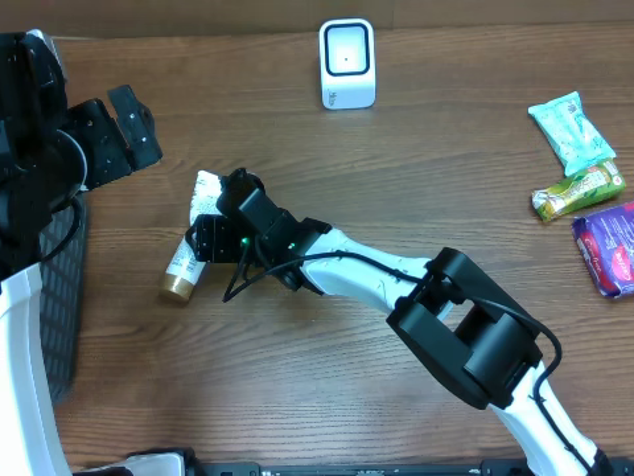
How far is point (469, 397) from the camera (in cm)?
53.9
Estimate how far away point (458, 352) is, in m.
0.522
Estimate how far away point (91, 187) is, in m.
0.504
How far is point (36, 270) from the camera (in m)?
0.371
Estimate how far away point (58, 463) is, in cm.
39.5
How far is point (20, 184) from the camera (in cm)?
34.6
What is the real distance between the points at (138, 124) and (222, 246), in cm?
34.1
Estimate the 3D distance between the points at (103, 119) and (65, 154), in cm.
5.4
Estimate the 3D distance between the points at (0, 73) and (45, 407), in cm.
21.2
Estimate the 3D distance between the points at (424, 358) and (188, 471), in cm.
33.2
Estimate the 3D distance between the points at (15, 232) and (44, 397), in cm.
11.5
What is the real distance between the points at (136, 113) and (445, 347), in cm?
32.8
